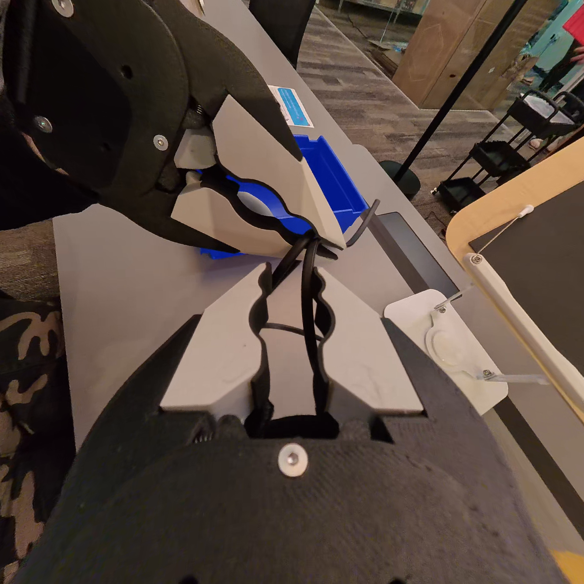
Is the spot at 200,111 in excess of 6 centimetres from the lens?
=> Yes.
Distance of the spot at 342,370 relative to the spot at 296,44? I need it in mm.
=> That's roughly 1559 millimetres.
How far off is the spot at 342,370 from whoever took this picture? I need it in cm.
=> It's 7.3 centimetres away.
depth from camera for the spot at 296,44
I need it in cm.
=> Its depth is about 111.9 centimetres.
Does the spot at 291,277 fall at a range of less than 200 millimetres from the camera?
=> No.
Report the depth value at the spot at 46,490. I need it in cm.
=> The depth is 28.3 centimetres.
